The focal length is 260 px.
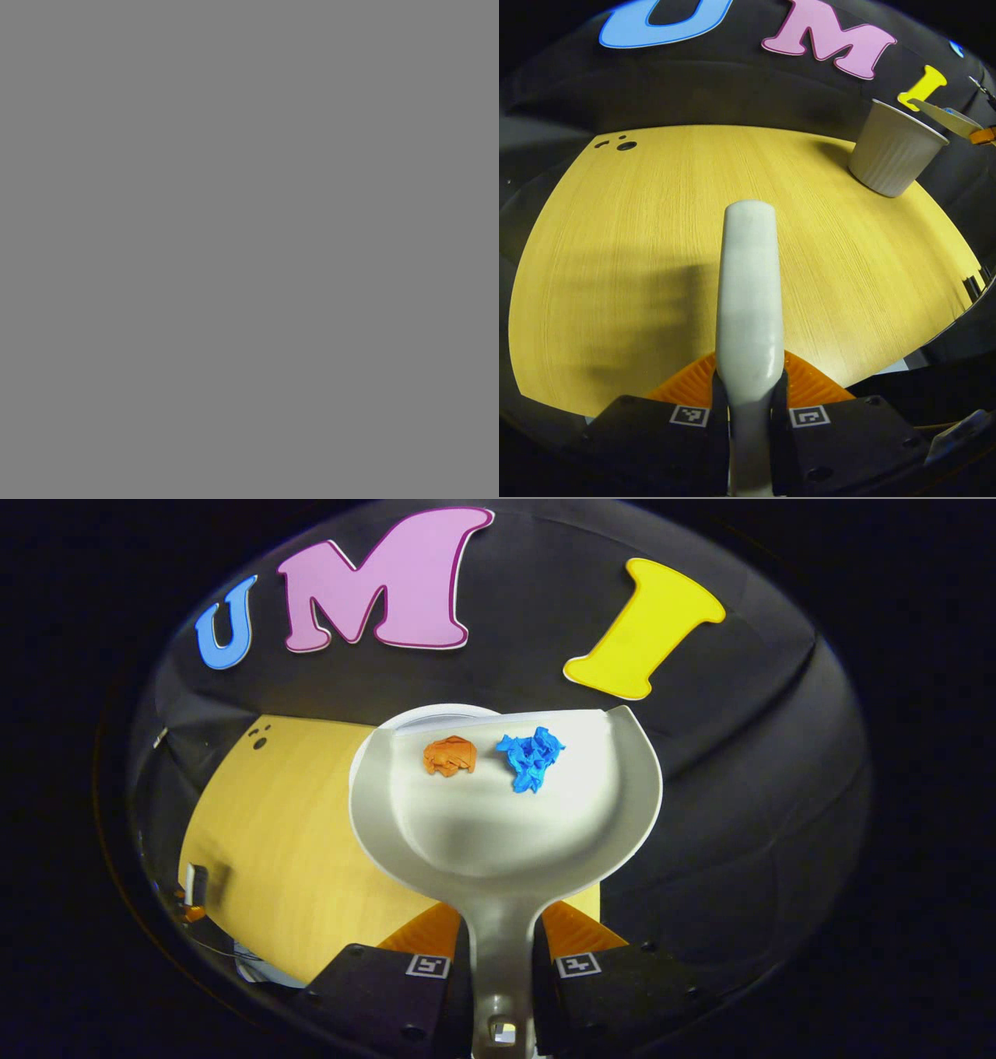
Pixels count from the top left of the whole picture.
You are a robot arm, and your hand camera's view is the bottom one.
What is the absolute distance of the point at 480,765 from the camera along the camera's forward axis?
16.6 cm

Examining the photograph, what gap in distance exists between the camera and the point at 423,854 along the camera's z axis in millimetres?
145

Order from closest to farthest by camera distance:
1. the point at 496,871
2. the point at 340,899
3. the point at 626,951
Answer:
1. the point at 626,951
2. the point at 496,871
3. the point at 340,899

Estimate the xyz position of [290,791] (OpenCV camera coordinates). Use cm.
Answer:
(-29.9, 1.1, 26.4)

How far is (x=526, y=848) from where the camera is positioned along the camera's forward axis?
0.463 feet

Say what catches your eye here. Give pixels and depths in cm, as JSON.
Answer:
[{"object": "dustpan", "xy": [506, 811], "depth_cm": 15.2}]

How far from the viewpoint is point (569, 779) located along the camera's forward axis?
154 millimetres

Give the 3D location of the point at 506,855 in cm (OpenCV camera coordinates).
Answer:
(0.5, 4.6, 14.1)

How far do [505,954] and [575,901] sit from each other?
20.5cm

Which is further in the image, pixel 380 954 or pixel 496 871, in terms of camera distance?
pixel 496 871

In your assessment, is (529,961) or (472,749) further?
(472,749)

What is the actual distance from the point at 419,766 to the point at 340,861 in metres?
0.179

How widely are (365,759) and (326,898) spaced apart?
7.76 inches

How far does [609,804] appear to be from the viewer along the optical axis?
0.144 meters

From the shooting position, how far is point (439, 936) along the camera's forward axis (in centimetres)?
8.4

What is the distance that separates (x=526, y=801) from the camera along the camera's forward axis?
6.02 inches

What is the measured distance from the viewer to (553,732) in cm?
16.6

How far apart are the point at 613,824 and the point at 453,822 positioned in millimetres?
98
